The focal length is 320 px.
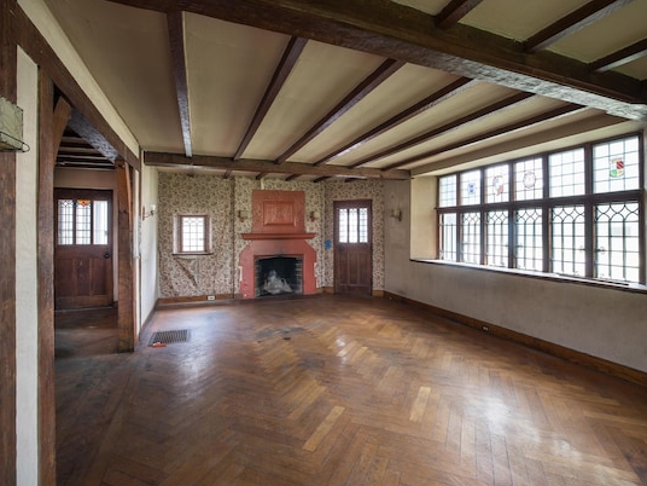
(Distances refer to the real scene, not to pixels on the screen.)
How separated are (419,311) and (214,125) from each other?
14.8 ft

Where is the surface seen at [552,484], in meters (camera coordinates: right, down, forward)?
(1.32, 1.39, 1.83)

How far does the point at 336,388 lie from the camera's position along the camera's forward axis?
2976mm

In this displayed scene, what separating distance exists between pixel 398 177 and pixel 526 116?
285cm

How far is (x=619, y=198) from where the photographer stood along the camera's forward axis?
3.36 m

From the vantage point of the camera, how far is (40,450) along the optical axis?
163 cm

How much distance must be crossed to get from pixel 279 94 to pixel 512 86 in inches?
71.9

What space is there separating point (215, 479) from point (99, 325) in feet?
13.7

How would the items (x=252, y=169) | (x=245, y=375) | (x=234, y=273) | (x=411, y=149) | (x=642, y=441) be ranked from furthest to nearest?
(x=234, y=273) > (x=252, y=169) > (x=411, y=149) > (x=245, y=375) > (x=642, y=441)

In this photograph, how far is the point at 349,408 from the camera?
265cm

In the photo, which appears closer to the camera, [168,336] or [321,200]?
[168,336]

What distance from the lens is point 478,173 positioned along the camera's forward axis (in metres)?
5.17

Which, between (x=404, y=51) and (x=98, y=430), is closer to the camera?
(x=404, y=51)

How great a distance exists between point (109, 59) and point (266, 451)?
2857 millimetres

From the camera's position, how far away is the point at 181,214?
654 cm

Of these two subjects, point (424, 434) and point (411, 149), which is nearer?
point (424, 434)

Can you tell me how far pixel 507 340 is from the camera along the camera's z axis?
13.9ft

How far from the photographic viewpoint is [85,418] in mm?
2579

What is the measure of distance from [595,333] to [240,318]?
476cm

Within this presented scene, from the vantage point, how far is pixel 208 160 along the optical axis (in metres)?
4.99

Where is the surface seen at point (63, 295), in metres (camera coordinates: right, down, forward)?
(-4.76, 0.95, 6.02)

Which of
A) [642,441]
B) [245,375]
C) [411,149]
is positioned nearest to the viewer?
[642,441]

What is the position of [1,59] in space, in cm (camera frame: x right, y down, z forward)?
(-122, -70, 124)
